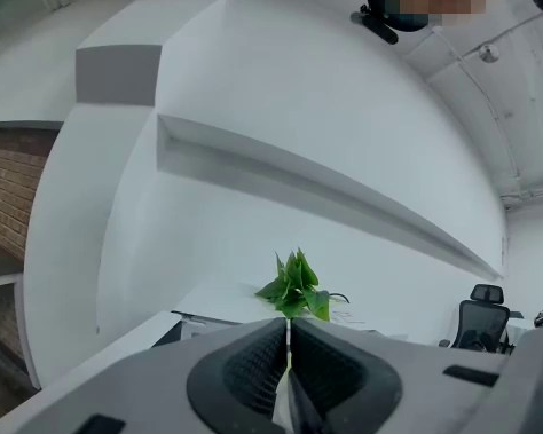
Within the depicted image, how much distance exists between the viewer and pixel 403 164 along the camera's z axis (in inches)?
28.71

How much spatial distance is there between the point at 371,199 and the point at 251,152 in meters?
0.60

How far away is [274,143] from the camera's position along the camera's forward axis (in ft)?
1.92

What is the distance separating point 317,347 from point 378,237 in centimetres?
94.9

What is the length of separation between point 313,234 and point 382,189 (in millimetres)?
370

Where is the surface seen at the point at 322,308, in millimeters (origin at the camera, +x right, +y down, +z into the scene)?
(88, 161, 269)

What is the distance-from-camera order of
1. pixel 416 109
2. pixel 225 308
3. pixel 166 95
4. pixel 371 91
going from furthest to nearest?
pixel 416 109 > pixel 371 91 > pixel 166 95 > pixel 225 308

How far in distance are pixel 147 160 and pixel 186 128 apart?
17.7 cm

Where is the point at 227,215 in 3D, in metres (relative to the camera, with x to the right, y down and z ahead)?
(-0.172, -0.006, 0.670)

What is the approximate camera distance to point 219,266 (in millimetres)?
635

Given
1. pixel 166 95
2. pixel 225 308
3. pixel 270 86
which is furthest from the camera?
pixel 270 86

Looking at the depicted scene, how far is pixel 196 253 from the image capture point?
62.2 cm

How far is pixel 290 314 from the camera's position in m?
0.27

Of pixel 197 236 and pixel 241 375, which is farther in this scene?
pixel 197 236

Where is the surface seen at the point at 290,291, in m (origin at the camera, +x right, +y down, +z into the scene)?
(0.035, 0.144, 0.312)

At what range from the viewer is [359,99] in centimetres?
70.9

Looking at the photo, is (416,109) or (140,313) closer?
(140,313)

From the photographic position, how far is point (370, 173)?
66.8cm

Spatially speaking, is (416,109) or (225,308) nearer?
(225,308)

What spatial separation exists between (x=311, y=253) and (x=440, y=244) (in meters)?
1.18

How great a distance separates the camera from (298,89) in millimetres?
635

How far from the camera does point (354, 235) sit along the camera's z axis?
0.80m

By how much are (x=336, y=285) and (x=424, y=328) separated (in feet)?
3.33
